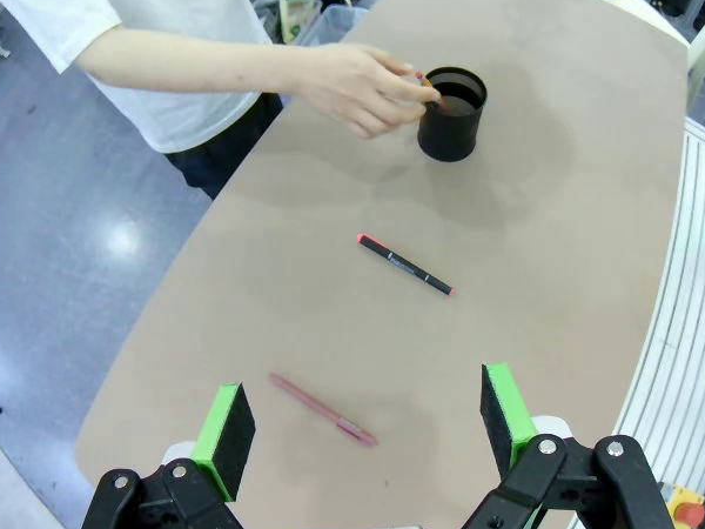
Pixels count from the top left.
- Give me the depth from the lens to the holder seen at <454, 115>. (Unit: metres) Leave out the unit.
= 0.47
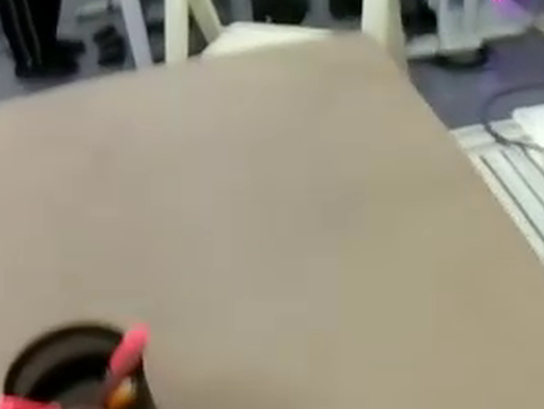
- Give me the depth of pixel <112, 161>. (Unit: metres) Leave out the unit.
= 0.71
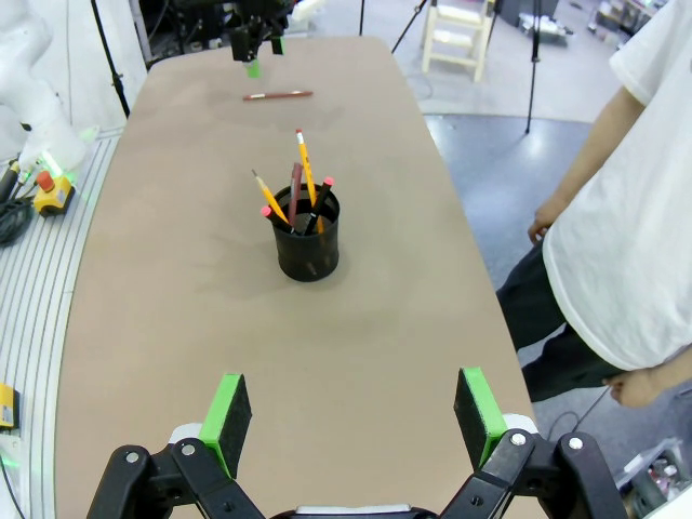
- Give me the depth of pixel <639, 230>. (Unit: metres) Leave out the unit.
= 0.45
